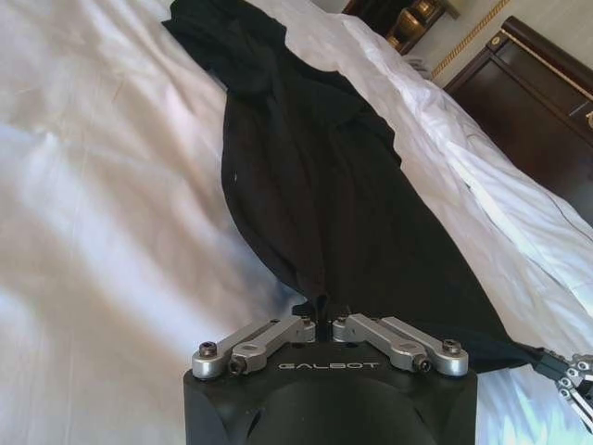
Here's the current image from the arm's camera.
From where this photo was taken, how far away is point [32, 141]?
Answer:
About 24.1 cm
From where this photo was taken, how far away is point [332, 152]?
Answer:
About 48.5 cm
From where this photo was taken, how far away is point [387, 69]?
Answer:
About 143.9 cm
